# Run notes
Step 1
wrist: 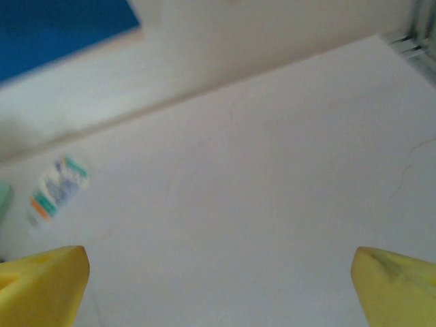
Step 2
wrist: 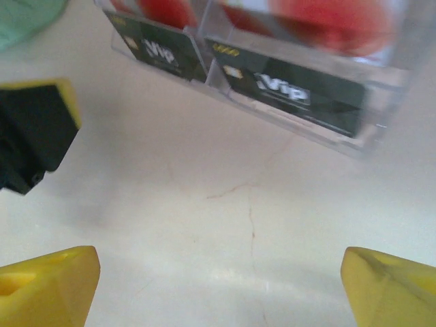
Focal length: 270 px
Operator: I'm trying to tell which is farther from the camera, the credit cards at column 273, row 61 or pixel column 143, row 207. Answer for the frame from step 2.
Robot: pixel column 143, row 207
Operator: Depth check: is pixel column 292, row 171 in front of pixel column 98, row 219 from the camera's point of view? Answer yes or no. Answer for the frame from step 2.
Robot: yes
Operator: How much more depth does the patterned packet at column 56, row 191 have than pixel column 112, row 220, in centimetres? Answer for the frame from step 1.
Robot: 6.3 cm
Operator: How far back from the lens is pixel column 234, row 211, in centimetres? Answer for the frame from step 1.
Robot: 29.9 cm
